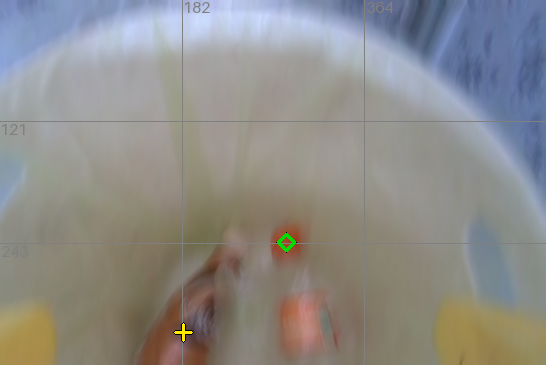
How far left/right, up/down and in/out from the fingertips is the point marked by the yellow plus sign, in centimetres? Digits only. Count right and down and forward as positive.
-5.1, 20.2, 18.1
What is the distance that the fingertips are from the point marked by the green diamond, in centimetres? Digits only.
31.4
